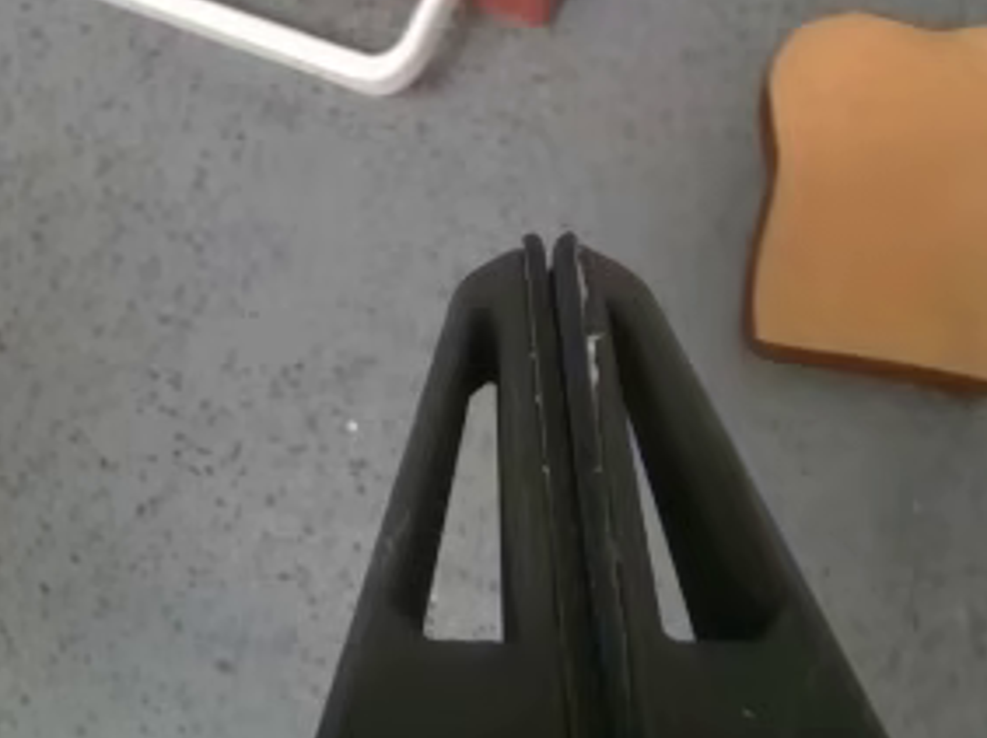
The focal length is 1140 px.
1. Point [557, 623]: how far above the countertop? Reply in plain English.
Point [557, 623] is 0.287m above the countertop.
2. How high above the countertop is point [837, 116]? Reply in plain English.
Point [837, 116] is 0.023m above the countertop.
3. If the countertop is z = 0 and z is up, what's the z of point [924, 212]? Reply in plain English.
Relative to the countertop, the height of point [924, 212] is 0.023m.
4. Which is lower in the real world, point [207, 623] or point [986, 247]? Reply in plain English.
Of point [207, 623] and point [986, 247], point [207, 623] is lower.
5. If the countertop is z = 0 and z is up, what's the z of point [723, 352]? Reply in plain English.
Measured up from the countertop, point [723, 352] is at 0.000m.
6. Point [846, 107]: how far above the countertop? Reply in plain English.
Relative to the countertop, the height of point [846, 107] is 0.023m.
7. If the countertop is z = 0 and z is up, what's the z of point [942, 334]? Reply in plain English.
Measured up from the countertop, point [942, 334] is at 0.022m.
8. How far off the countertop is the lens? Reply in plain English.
The lens's height over the countertop is 0.370m.
